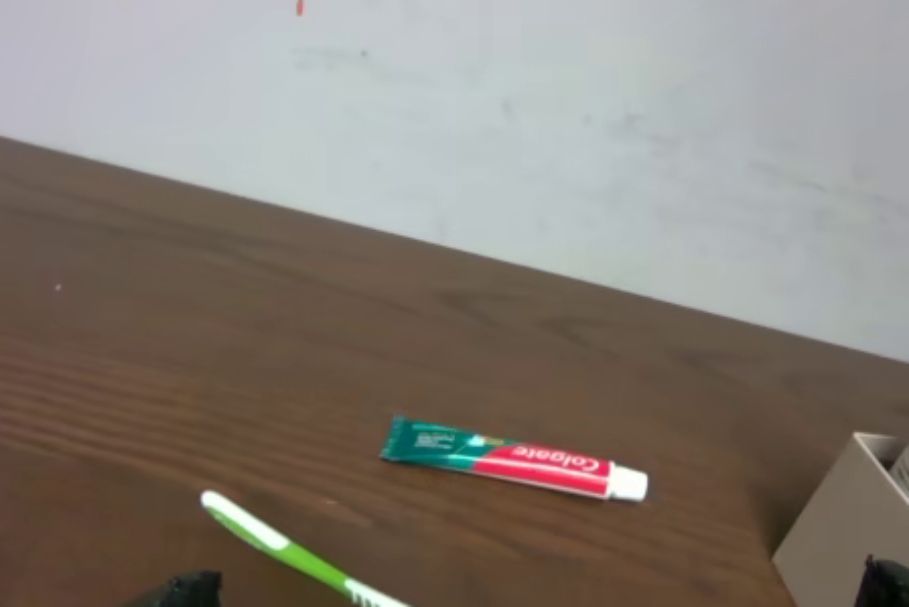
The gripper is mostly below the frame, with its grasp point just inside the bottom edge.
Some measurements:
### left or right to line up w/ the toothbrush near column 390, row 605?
left

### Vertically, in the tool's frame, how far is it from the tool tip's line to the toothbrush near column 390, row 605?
down by 139mm

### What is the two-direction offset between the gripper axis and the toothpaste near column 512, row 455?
left by 8mm, down by 133mm

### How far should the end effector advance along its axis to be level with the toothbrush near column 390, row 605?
approximately 133mm

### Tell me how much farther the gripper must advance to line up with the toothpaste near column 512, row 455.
approximately 236mm

